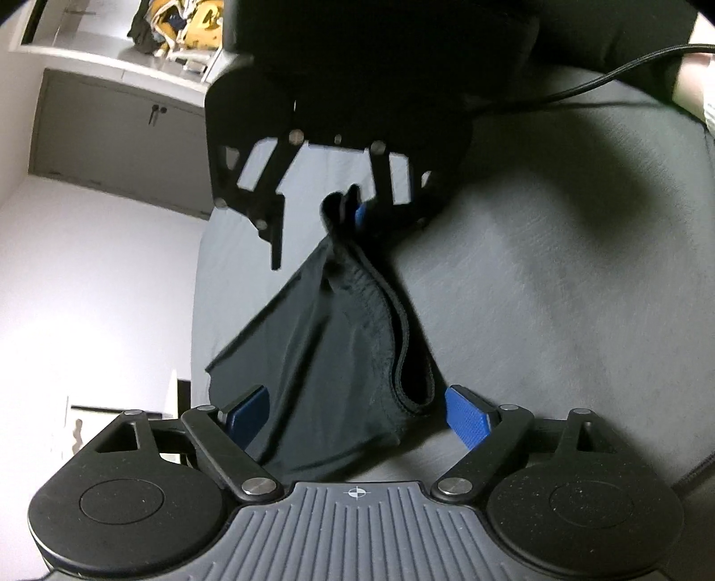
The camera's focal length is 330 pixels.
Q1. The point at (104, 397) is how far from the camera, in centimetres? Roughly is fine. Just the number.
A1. 125

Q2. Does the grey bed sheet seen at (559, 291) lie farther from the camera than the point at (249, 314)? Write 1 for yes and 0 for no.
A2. 0

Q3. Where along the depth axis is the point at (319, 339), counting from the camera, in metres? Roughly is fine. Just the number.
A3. 0.25

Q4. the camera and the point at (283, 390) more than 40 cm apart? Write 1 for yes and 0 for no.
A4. 0

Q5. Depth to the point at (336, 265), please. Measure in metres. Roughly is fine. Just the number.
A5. 0.24

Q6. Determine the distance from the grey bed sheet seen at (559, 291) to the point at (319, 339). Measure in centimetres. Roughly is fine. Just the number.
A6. 17

